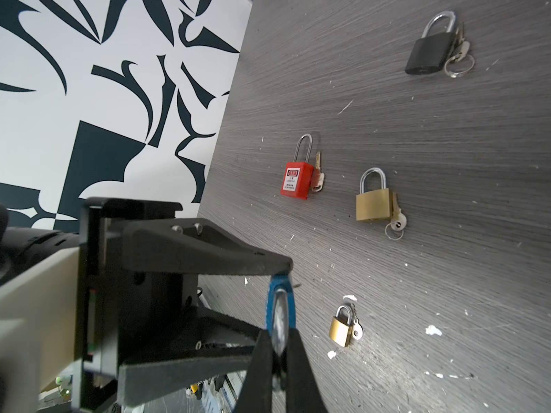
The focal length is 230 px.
What distance separates the spot at (300, 246) from the camera? 31 centimeters
What's the z-distance of the spot at (392, 251) from the camera? 21 centimeters
Is the spot at (99, 306) farther from the camera than the spot at (99, 178), or is it the other way around? The spot at (99, 178)
The spot at (388, 292) vs the spot at (524, 266): is the first one nearer the camera? No
